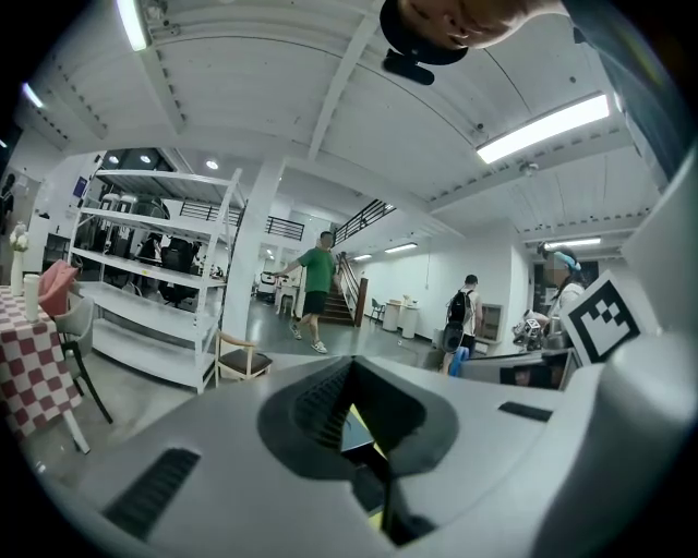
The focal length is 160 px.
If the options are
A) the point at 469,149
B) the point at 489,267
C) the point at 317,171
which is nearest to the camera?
the point at 469,149

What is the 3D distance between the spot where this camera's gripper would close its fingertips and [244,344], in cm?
122.2

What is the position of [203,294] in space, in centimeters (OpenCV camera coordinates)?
(-113.2, 14.0, 99.8)

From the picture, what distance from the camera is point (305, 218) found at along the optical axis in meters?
6.426

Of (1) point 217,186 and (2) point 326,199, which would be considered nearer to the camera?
(1) point 217,186

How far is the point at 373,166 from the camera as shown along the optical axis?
77.91 inches

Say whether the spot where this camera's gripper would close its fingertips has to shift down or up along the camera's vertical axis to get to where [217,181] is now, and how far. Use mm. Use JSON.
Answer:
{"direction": "up", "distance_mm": 834}

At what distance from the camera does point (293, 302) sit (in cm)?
384.0

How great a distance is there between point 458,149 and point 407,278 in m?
3.388

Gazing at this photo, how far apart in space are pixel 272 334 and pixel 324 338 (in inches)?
33.22

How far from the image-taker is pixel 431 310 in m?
3.503

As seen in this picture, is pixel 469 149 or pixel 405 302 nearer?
pixel 469 149

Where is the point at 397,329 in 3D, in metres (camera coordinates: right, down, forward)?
(1.260, 1.447, 4.234)

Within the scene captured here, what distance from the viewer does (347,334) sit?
316.6 centimetres

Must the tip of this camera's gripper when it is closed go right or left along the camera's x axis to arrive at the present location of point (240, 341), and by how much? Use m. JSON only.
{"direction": "left", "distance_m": 0.788}

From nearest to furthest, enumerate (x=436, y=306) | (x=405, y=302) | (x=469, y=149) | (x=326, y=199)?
(x=469, y=149), (x=436, y=306), (x=405, y=302), (x=326, y=199)

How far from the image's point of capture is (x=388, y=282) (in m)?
5.036

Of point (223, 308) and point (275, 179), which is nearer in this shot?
point (223, 308)

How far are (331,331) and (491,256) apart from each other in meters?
3.393

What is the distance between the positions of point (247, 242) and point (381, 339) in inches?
110.99

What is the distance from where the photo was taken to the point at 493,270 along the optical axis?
7.920 feet

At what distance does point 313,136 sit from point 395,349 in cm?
323.5

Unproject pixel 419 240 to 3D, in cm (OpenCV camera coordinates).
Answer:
(187.1, -100.1, 423.7)

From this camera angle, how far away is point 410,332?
3511 mm

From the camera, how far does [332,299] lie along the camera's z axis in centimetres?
447.8

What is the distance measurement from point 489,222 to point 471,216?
1.478ft

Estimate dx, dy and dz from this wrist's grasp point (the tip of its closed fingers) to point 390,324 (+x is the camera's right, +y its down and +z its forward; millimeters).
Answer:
(1036, 1199, 4013)
